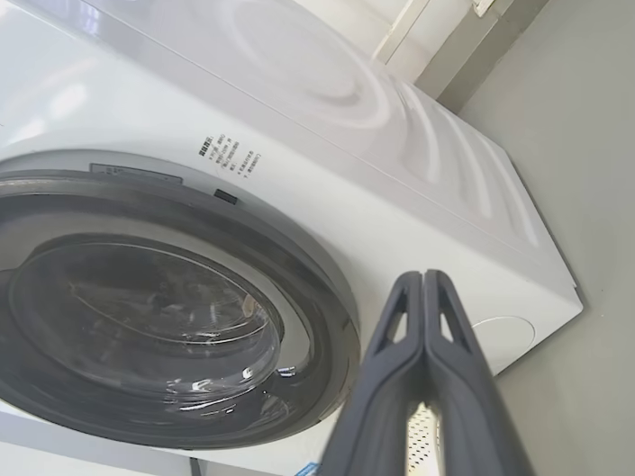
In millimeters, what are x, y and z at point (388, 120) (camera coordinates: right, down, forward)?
(88, -145, 527)

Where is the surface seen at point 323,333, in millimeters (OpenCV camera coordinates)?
(9, 98, 459)

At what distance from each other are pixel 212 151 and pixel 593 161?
523 mm

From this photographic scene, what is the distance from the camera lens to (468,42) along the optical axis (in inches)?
36.96

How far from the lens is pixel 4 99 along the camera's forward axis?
375 millimetres

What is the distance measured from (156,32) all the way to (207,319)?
31.6 cm

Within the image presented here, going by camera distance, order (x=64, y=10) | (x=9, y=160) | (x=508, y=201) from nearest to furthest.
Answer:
(x=64, y=10) < (x=9, y=160) < (x=508, y=201)

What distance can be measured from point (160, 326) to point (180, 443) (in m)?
0.182

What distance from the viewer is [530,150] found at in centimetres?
71.5

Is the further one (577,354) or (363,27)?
(363,27)

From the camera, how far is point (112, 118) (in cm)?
37.7

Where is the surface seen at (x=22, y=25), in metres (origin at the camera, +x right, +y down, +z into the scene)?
(-0.205, -0.150, 0.337)

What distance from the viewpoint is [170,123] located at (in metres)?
0.375

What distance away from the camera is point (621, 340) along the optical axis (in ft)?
1.423

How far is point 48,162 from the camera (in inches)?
15.27

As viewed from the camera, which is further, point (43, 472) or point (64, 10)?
point (43, 472)

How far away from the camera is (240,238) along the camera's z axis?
386 mm

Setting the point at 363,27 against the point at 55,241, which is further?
the point at 363,27

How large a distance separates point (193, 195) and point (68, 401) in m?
0.389

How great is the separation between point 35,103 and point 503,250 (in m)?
0.443

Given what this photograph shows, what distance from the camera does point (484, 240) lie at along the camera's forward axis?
447 millimetres

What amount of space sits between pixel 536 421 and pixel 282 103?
47.3cm

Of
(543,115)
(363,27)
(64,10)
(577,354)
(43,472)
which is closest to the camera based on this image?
(64,10)
